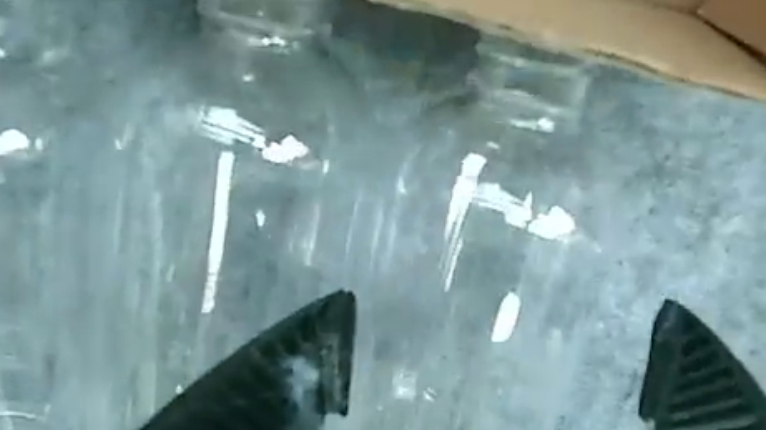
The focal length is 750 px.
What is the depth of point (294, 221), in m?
0.148
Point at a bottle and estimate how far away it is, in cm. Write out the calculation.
Location: (489, 263)
Edges: (392, 296), (572, 335)
Size in pixels = sqrt((572 - 392)**2 + (335 - 296)**2) = 184 px
Real size ~ 3.9 cm
Distance = focal length * real size / size in pixels = 750 * 3.9 / 184 = 15.9 cm
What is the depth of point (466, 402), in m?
0.165
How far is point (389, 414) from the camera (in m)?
0.167
